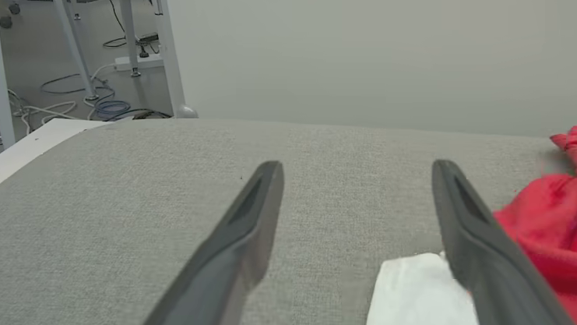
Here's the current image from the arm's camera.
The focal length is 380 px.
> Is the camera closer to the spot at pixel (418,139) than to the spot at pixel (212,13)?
Yes
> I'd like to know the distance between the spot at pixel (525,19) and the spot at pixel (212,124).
50.2 cm
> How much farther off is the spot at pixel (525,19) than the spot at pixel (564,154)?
15.8 cm
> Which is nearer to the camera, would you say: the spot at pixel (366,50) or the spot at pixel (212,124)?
The spot at pixel (212,124)
